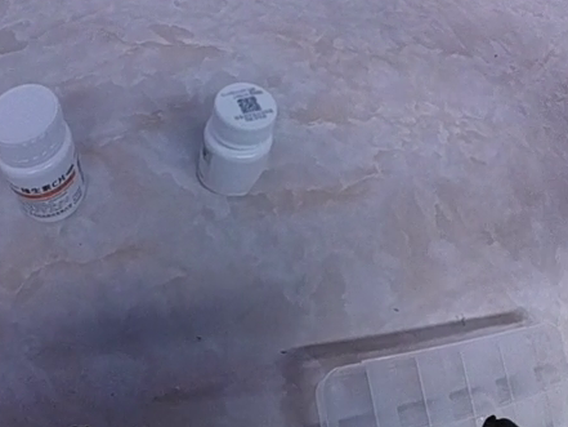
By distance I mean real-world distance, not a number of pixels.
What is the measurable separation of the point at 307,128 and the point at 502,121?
150 mm

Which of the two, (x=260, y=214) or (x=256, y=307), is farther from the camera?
(x=260, y=214)

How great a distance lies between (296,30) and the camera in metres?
0.285

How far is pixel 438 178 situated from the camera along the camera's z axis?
24.9 cm

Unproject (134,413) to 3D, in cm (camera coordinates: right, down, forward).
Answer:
(-5.8, 7.7, 15.8)

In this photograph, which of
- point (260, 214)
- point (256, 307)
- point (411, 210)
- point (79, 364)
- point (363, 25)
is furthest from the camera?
point (363, 25)

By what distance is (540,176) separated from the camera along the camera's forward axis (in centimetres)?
27.4

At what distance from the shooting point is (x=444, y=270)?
0.220m

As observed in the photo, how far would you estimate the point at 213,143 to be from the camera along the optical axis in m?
0.186

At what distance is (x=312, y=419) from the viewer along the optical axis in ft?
0.563

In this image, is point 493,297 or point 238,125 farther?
point 493,297

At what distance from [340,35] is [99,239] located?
206mm

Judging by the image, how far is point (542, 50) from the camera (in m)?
0.362

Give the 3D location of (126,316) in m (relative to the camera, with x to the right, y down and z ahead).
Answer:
(-0.064, 0.042, 0.176)

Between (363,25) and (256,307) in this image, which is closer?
(256,307)

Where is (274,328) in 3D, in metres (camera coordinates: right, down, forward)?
(-0.004, 0.048, 0.188)

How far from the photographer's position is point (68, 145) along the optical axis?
16.4cm

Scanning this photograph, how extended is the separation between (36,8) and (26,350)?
220mm

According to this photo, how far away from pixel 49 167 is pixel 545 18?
485 mm

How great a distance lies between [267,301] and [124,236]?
0.226ft

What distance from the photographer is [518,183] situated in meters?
0.264

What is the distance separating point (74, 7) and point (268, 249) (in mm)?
207

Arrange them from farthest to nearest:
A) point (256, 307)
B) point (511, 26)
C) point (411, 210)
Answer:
point (511, 26), point (411, 210), point (256, 307)
